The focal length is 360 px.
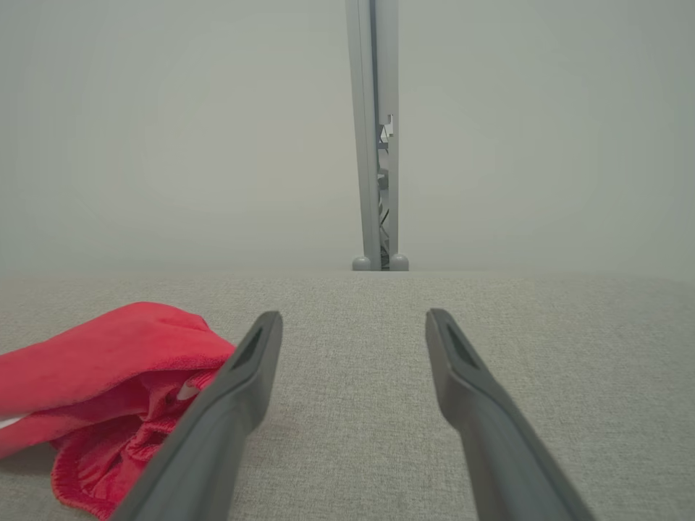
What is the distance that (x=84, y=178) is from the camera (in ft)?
2.396

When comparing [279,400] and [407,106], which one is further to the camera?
[407,106]

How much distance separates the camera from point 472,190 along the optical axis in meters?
0.656

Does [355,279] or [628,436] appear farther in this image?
[355,279]

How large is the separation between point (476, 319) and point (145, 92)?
2.198 ft

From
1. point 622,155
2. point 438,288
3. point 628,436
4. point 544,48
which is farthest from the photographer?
point 622,155

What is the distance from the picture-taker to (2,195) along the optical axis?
0.765 meters

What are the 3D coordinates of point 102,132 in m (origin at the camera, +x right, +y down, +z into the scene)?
(-0.462, -0.240, 0.686)

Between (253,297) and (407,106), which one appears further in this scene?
(407,106)

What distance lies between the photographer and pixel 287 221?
72.7 centimetres

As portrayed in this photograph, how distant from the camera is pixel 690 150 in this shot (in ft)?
1.860

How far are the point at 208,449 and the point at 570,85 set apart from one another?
685mm

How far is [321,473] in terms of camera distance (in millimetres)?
202

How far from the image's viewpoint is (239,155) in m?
0.677

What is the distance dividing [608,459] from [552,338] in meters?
0.116

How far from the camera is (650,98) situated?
545 mm

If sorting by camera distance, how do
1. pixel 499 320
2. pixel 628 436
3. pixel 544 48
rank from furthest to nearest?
pixel 544 48
pixel 499 320
pixel 628 436

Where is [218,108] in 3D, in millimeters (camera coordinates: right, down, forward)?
(-225, -264, 644)

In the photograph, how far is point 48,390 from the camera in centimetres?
18.3

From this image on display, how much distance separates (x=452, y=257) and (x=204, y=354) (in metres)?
0.620

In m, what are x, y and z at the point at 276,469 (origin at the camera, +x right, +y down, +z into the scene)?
(-0.043, 0.127, 0.206)

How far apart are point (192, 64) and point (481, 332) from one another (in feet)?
2.043

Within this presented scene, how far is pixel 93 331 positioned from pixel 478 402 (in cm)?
21.6
